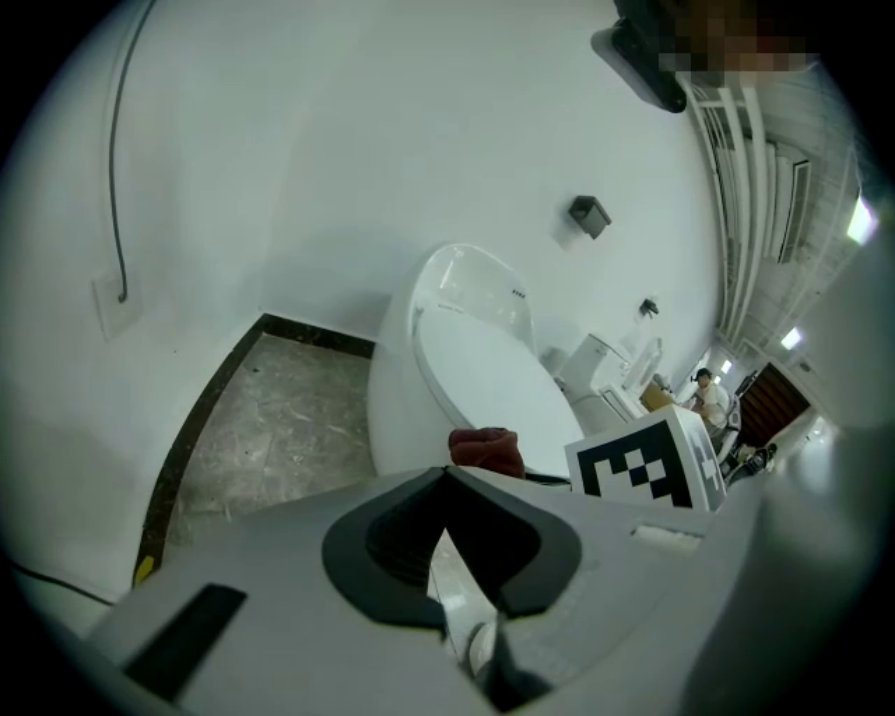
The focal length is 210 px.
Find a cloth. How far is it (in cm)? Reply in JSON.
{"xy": [485, 449], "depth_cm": 18.2}
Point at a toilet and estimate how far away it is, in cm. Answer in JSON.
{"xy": [476, 365], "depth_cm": 34.7}
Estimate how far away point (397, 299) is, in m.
0.482
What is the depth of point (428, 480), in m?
0.091
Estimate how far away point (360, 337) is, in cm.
87.4
